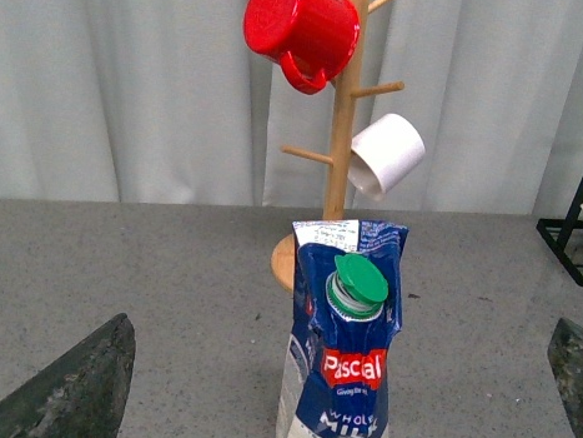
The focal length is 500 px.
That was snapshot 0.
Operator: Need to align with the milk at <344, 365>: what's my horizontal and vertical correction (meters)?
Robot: 0.016 meters right; 0.113 meters down.
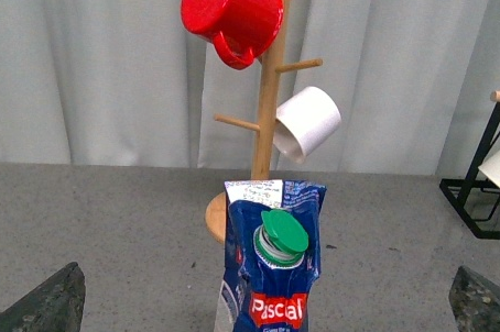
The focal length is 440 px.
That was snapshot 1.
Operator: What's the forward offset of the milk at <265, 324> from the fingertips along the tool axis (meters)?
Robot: 0.104 meters.
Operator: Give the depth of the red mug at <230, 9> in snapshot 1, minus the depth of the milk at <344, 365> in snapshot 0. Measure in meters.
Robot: 0.125 meters.
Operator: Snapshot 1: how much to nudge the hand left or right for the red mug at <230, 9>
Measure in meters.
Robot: 0.003 meters left.
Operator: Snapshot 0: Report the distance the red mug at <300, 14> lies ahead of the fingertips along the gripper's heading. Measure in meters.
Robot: 0.329 meters.
